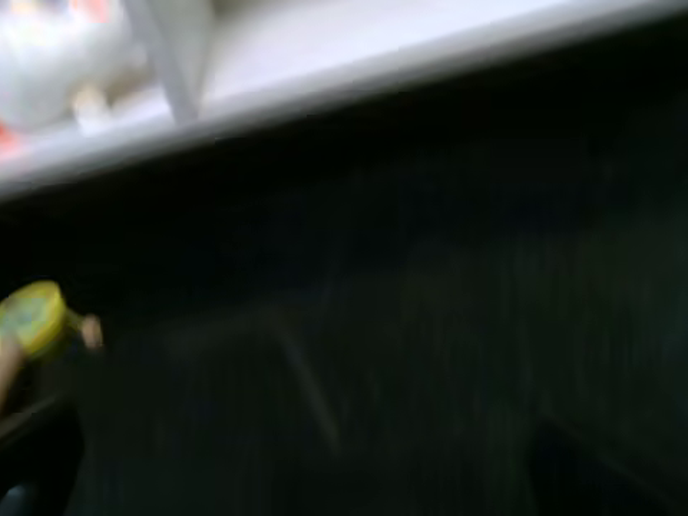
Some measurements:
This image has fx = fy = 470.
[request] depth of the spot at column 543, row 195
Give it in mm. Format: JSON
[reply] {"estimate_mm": 276}
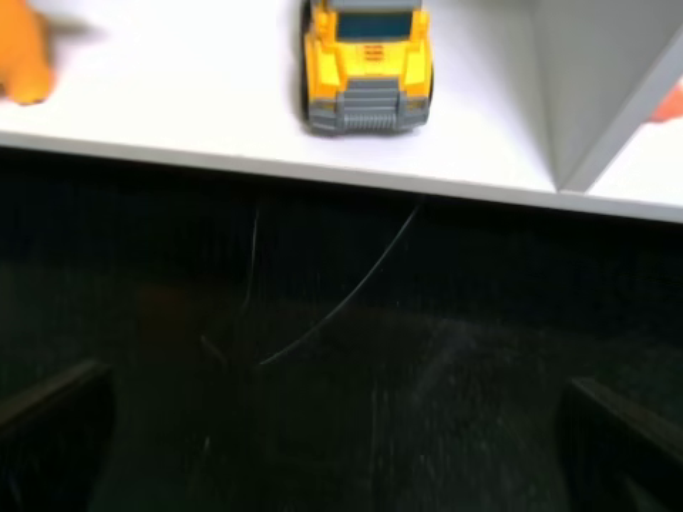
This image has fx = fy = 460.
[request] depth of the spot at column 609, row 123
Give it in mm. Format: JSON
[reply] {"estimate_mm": 188}
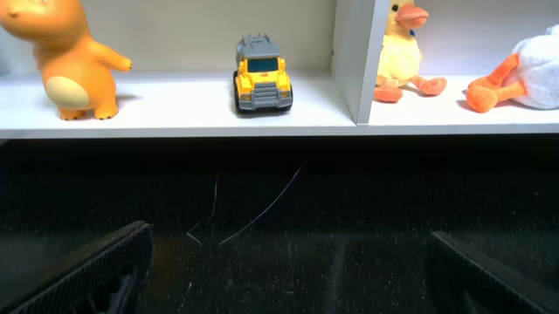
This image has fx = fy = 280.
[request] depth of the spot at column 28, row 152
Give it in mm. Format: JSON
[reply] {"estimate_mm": 434}
